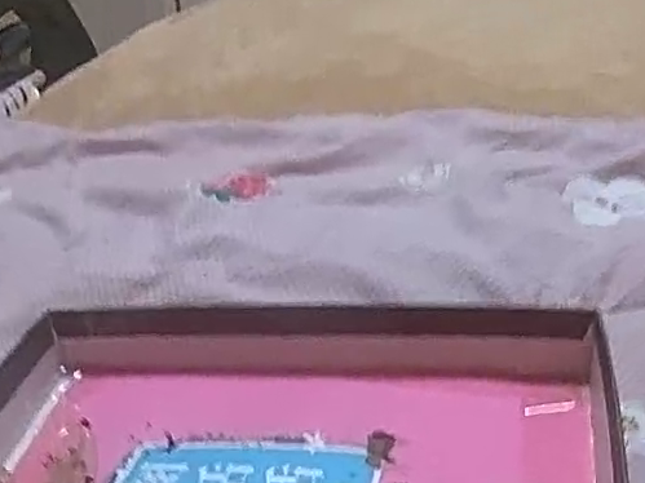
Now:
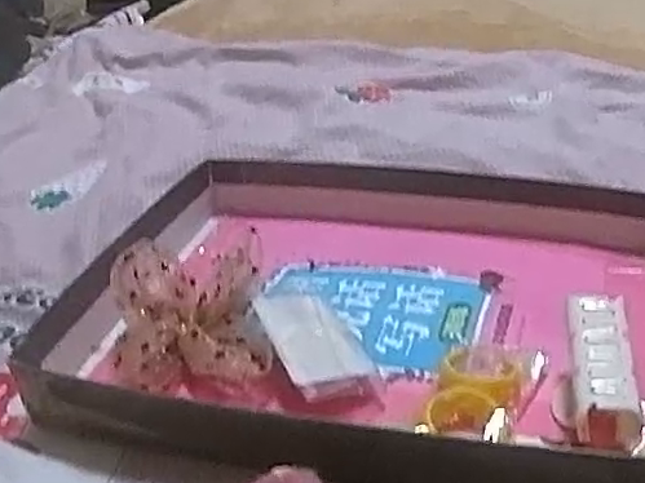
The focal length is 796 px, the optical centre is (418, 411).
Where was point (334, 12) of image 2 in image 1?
[217, 77]
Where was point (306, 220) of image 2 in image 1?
[166, 374]
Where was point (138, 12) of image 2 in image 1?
[33, 84]
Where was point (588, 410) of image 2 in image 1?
out of view
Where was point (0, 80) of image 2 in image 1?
out of view
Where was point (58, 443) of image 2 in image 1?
out of view
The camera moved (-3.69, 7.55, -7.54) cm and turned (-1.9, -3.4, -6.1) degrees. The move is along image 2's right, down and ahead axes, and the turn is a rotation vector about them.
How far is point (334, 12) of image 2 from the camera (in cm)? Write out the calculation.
In image 1: (217, 77)
Lens distortion: too large to triangulate
Estimated depth ≈ 100.2 cm
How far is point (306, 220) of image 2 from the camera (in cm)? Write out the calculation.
In image 1: (166, 374)
Lens distortion: too large to triangulate
Estimated depth ≈ 49.8 cm
